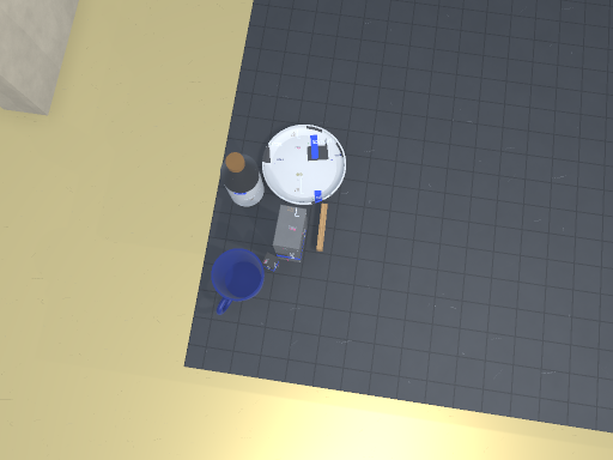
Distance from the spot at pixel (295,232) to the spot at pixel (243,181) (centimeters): 12.5cm
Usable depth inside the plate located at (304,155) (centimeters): 1.4cm
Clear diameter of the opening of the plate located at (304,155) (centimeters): 15.6cm
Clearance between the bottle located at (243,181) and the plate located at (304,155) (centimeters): 0.7cm
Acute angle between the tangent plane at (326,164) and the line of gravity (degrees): 90°
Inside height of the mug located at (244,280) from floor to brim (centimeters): 7.9cm
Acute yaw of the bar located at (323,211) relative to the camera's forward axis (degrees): 8°
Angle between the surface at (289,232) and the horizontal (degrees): 0°
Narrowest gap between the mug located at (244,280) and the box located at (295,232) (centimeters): 3.0cm
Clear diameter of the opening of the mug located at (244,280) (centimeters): 8.3cm
